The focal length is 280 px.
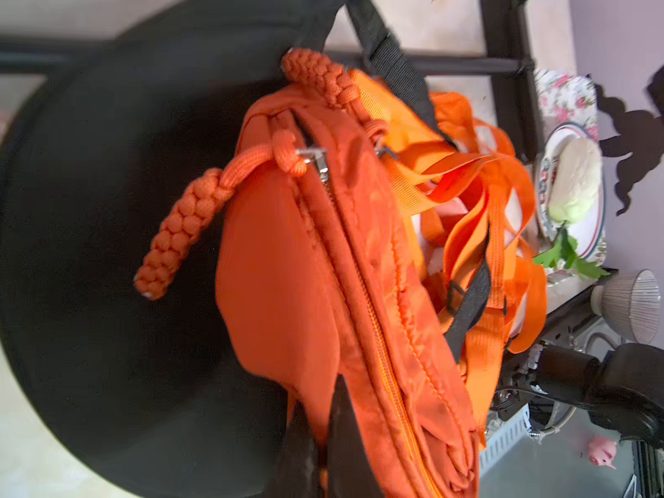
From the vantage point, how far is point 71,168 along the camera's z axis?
9.7 cm

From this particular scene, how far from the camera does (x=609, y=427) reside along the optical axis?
0.34 metres

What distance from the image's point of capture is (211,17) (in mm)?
122

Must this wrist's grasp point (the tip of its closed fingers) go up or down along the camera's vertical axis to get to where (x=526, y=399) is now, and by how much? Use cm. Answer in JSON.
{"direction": "down", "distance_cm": 14.5}

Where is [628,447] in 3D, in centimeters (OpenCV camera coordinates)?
(57.6, 36.3, 58.9)

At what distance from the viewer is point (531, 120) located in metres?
0.36

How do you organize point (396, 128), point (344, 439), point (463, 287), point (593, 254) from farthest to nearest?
1. point (593, 254)
2. point (463, 287)
3. point (396, 128)
4. point (344, 439)

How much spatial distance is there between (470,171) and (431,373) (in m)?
0.19

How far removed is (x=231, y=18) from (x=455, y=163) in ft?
0.71

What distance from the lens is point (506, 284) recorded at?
1.199ft

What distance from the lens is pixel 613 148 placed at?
54.9 cm

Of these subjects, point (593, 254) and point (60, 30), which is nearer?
point (60, 30)

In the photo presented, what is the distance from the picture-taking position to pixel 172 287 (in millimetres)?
121

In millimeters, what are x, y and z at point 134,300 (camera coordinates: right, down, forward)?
(-84, 20, 114)

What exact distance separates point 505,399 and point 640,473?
485 mm

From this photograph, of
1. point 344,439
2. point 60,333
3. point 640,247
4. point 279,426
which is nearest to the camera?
point 344,439

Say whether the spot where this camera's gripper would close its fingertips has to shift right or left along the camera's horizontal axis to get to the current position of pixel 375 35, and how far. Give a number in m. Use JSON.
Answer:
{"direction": "right", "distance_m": 0.039}

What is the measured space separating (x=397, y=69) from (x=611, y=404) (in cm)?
40.5

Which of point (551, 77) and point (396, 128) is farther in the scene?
point (551, 77)

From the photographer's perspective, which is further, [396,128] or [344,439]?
[396,128]

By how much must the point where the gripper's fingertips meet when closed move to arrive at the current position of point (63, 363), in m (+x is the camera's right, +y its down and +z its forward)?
(-0.094, -0.007, 0.002)

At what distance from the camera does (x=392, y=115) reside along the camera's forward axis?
241 millimetres

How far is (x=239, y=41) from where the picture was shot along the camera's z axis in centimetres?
13.1

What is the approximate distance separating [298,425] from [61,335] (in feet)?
0.31

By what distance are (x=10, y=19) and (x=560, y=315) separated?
2.243 ft

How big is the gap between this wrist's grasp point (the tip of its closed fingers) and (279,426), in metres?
0.07

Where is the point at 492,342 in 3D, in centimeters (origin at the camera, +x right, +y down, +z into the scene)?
(16.4, 8.9, 29.9)
